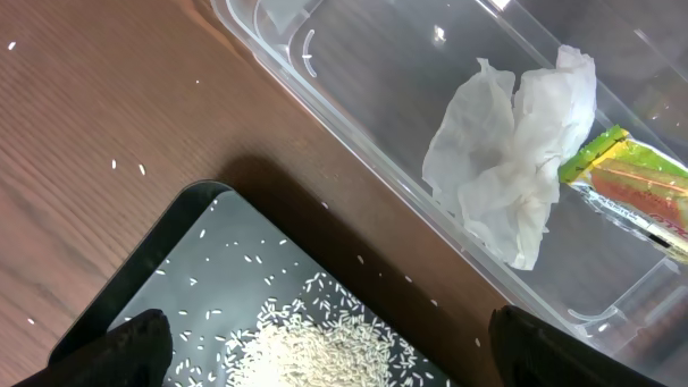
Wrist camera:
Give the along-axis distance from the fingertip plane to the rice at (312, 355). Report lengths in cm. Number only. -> 12.1
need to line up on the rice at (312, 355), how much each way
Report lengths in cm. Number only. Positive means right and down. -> -1.0, +15.2
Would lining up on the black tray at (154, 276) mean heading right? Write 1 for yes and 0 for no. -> 0
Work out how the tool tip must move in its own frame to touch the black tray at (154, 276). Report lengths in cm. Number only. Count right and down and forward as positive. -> -12.8, +10.1, +14.9
